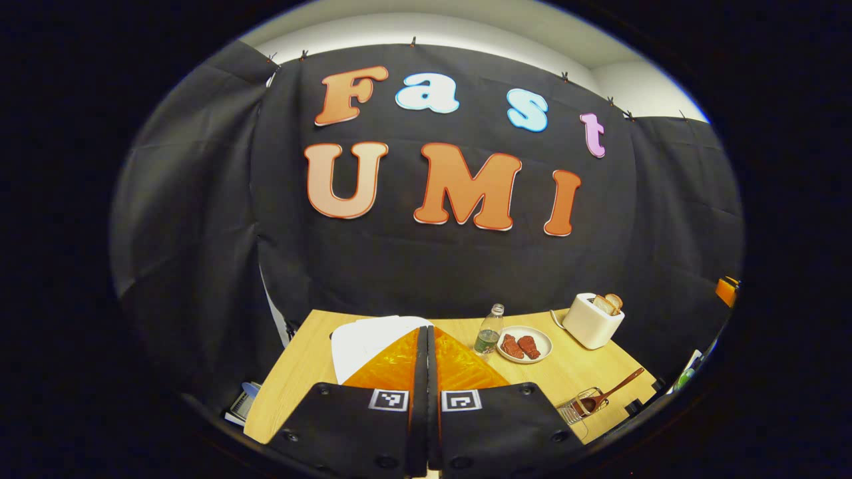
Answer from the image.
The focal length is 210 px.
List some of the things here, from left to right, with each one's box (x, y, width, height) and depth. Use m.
- orange letter: [304, 142, 84, 77], 0.658 m
- blue letter: [396, 73, 63, 41], 0.601 m
- orange letter: [414, 143, 108, 88], 0.679 m
- glass bottle: [474, 303, 30, 57], 0.472 m
- white plate: [497, 326, 55, 38], 0.556 m
- brown fried chicken piece: [501, 334, 23, 25], 0.567 m
- blue letter: [507, 88, 41, 44], 0.624 m
- brown fried chicken piece: [517, 335, 23, 24], 0.565 m
- orange letter: [544, 170, 37, 66], 0.702 m
- white toaster: [562, 293, 63, 56], 0.501 m

